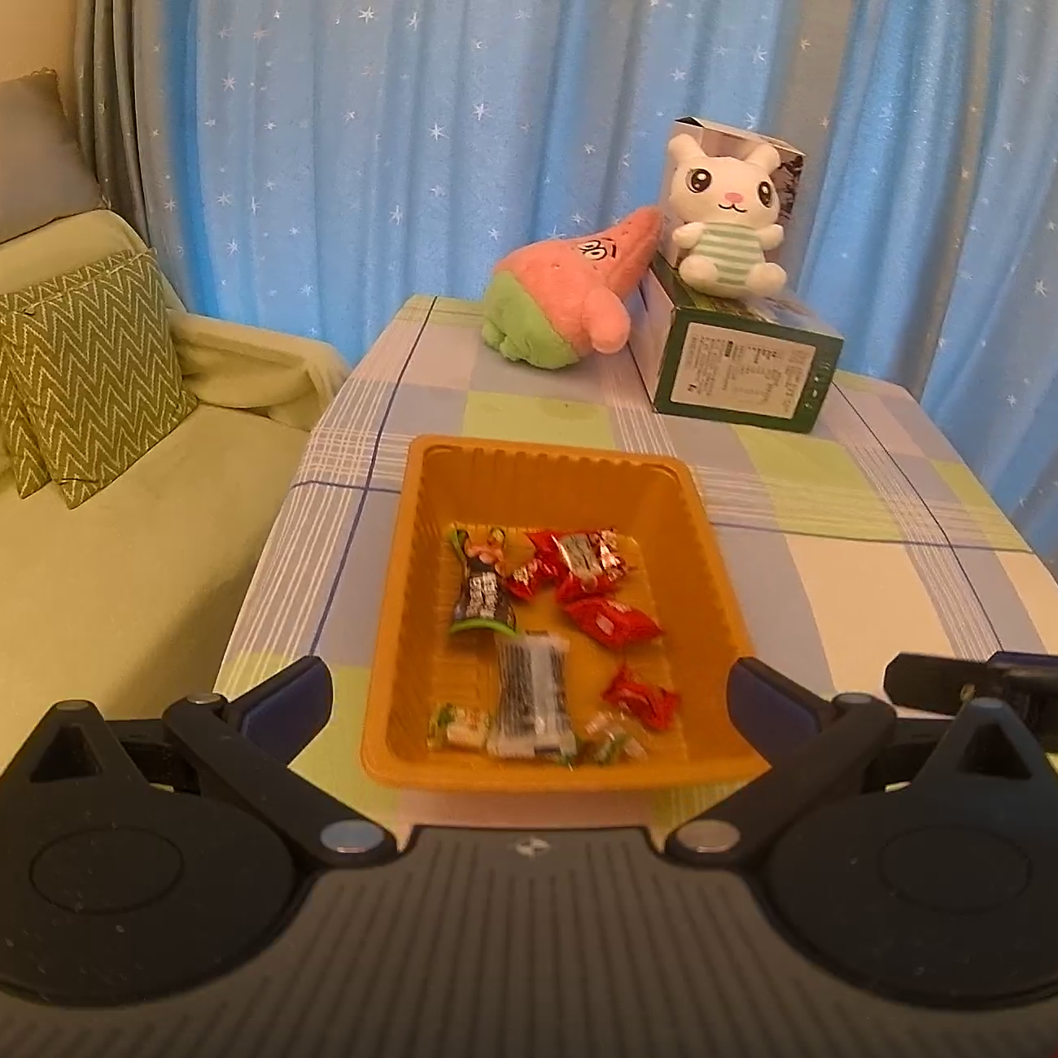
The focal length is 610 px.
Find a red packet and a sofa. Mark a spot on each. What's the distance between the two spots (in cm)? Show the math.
Red packet: pixel (613, 621), depth ≈ 39.0 cm
Sofa: pixel (19, 587), depth ≈ 71.3 cm
Difference across the image ≈ 87.5 cm
Depth difference = 71.3 - 39.0 = 32.3 cm
Straight-line distance = sqrt(difference across the image^2 + depth difference^2) = sqrt(87.5^2 + 32.3^2) = 93.3 cm
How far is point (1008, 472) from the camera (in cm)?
90.6
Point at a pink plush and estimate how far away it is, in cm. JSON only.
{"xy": [572, 286], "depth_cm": 63.6}
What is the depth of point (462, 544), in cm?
44.9
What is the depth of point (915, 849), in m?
0.050
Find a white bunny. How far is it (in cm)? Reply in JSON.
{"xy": [723, 216], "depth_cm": 55.7}
